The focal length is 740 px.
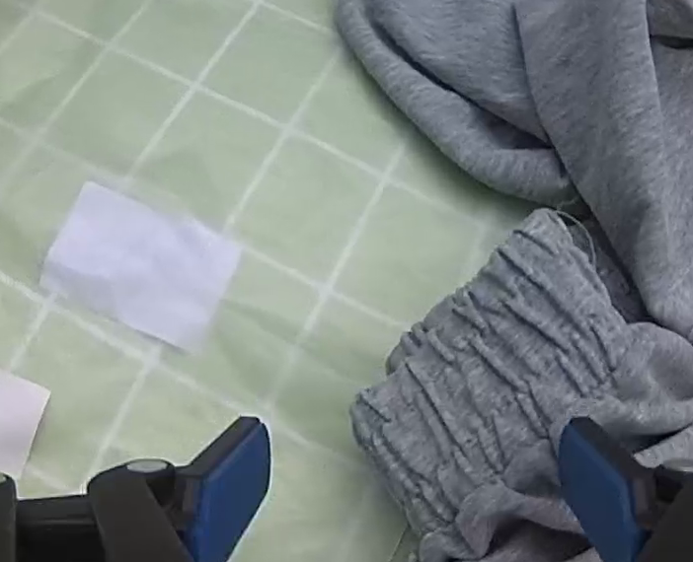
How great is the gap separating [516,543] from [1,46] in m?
0.246

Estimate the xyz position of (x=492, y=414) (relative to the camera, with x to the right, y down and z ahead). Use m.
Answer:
(0.039, 0.036, 0.193)

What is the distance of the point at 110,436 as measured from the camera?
0.209m

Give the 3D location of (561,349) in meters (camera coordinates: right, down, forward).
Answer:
(0.058, 0.019, 0.193)

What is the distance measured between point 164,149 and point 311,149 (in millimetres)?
51

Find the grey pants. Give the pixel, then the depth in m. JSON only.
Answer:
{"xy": [662, 96], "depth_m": 0.226}

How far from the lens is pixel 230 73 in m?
0.260

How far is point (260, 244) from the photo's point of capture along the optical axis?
0.238 meters

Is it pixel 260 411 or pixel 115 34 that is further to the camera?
pixel 115 34

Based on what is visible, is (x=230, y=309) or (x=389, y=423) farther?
(x=230, y=309)

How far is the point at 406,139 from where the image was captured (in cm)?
26.1

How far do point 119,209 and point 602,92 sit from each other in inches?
6.26

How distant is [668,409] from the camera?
0.612 ft

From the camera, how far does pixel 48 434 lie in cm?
20.6

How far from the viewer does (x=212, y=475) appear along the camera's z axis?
10.9 cm

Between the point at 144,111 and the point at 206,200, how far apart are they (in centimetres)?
4.2

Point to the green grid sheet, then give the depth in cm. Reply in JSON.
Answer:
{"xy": [21, 96], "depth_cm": 24.4}

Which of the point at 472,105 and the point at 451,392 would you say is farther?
the point at 472,105

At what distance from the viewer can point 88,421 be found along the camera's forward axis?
209 mm
